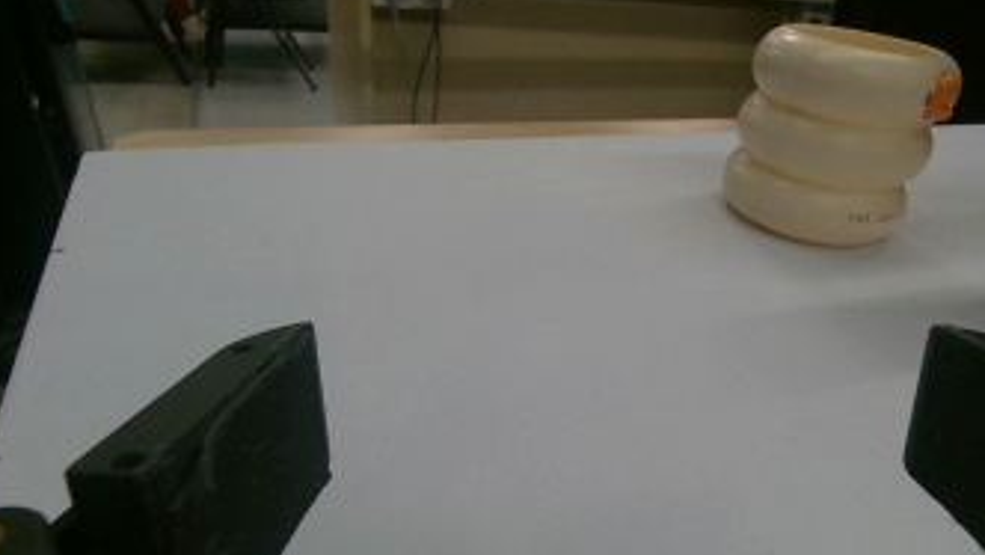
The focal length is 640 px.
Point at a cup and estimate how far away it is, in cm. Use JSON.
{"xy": [835, 132], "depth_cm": 31.8}
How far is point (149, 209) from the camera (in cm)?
30.5
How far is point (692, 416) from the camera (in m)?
0.220
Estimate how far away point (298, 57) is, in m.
3.163
